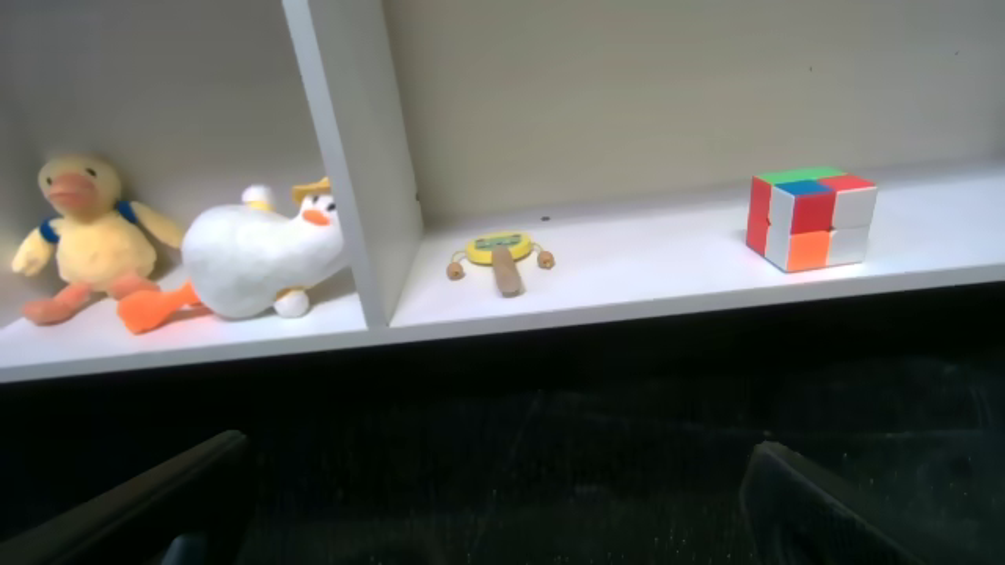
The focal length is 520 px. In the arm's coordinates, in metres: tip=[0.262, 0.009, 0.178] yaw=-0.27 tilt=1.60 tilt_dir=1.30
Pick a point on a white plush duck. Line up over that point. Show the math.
White plush duck: at (250, 258)
Going straight down, the gripper lands: below the picture
Gap right in the picture ≈ -0.167 m
Gap up in the picture ≈ 0.218 m
Picture right, in the arm's axes = (cos(yaw), sin(yaw)) = (cos(-0.27), sin(-0.27)) = (0.964, -0.267)
Picture up, in the arm's axes = (-sin(yaw), cos(yaw)) = (0.267, 0.964)
Move = gap right · picture right + gap up · picture up = -0.167 · (0.964, -0.267) + 0.218 · (0.267, 0.964) = (-0.103, 0.255) m
Goal = tip + move = (0.262, 0.009) + (-0.103, 0.255) = (0.159, 0.264) m
Distance to move = √((-0.103)² + 0.255²) = 0.275 m
Already lined up (within 0.02 m)? 0.275 ≥ 0.02, so no
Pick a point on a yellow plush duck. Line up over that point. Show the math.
Yellow plush duck: at (76, 233)
Going straight down, the gripper lands: below the picture
Gap right in the picture ≈ -0.334 m
Gap up in the picture ≈ 0.283 m
Picture right, in the arm's axes = (cos(yaw), sin(yaw)) = (cos(-0.27), sin(-0.27)) = (0.964, -0.267)
Picture up, in the arm's axes = (-sin(yaw), cos(yaw)) = (0.267, 0.964)
Move = gap right · picture right + gap up · picture up = -0.334 · (0.964, -0.267) + 0.283 · (0.267, 0.964) = (-0.246, 0.362) m
Goal = tip + move = (0.262, 0.009) + (-0.246, 0.362) = (0.016, 0.371) m
Distance to move = √((-0.246)² + 0.362²) = 0.438 m
Already lined up (within 0.02 m)? 0.438 ≥ 0.02, so no
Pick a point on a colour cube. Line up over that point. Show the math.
Colour cube: at (812, 218)
Going straight down, the gripper lands: below the picture
Gap right in the picture ≈ 0.186 m
Gap up in the picture ≈ 0.237 m
Picture right, in the arm's axes = (cos(yaw), sin(yaw)) = (cos(-0.27), sin(-0.27)) = (0.964, -0.267)
Picture up, in the arm's axes = (-sin(yaw), cos(yaw)) = (0.267, 0.964)
Move = gap right · picture right + gap up · picture up = 0.186 · (0.964, -0.267) + 0.237 · (0.267, 0.964) = (0.243, 0.179) m
Goal = tip + move = (0.262, 0.009) + (0.243, 0.179) = (0.505, 0.188) m
Distance to move = √(0.243² + 0.179²) = 0.302 m
Already lined up (within 0.02 m)? 0.302 ≥ 0.02, so no
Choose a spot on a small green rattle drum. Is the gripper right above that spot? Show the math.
Small green rattle drum: at (501, 258)
Going straight down, the gripper lands: below the picture
Gap right in the picture ≈ -0.016 m
Gap up in the picture ≈ 0.275 m
Picture right, in the arm's axes = (cos(yaw), sin(yaw)) = (cos(-0.27), sin(-0.27)) = (0.964, -0.267)
Picture up, in the arm's axes = (-sin(yaw), cos(yaw)) = (0.267, 0.964)
Move = gap right · picture right + gap up · picture up = -0.016 · (0.964, -0.267) + 0.275 · (0.267, 0.964) = (0.058, 0.269) m
Goal = tip + move = (0.262, 0.009) + (0.058, 0.269) = (0.320, 0.278) m
Distance to move = √(0.058² + 0.269²) = 0.275 m
Lined up (within 0.02 m)? 0.275 ≥ 0.02, so no
